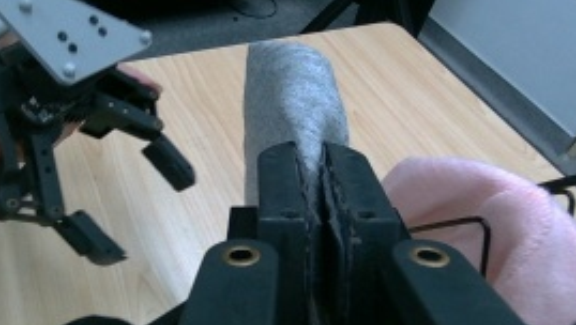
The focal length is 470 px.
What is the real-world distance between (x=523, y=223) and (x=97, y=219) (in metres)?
0.33

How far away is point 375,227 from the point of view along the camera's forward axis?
0.253 feet

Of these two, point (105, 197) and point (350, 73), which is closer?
point (105, 197)

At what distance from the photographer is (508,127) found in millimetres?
584

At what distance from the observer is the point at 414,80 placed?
617 millimetres

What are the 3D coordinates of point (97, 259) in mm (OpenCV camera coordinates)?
(-108, 55, 260)

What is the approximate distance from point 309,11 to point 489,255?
1670 mm

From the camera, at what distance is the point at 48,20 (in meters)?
0.21

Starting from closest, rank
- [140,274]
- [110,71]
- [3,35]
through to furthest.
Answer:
[3,35]
[110,71]
[140,274]

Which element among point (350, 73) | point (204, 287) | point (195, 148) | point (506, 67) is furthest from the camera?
point (506, 67)

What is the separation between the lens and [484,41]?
5.362 feet

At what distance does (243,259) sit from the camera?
0.230 feet

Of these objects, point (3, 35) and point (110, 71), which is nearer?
point (3, 35)

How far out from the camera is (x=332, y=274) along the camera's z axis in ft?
0.28

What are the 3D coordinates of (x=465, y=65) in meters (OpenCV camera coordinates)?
(0.648, -0.357, 1.719)

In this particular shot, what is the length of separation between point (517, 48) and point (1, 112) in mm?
1615

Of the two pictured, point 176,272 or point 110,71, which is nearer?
point 110,71

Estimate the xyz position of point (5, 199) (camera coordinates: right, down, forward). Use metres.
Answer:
(-0.146, 0.019, 0.233)

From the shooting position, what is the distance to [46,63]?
0.691 ft

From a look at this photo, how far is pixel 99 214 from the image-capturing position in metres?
0.40

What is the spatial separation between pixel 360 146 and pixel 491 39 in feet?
4.33

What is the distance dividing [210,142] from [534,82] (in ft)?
4.52

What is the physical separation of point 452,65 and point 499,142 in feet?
4.27
